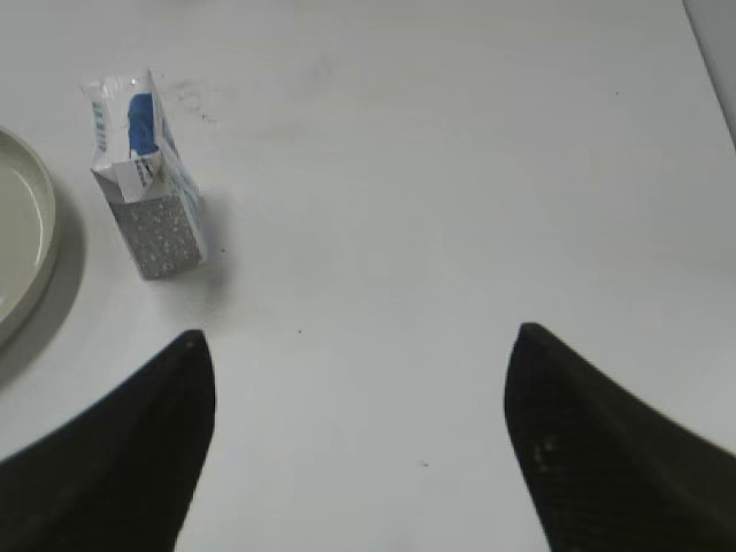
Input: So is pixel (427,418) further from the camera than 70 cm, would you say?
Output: no
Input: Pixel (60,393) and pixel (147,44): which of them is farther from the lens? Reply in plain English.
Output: Pixel (147,44), I'd say.
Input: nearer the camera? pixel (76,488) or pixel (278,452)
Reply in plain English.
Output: Should be pixel (76,488).
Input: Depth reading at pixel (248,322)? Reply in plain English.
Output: I'd say 34.6 cm.
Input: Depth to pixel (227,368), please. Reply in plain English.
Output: Estimated at 33.1 cm.
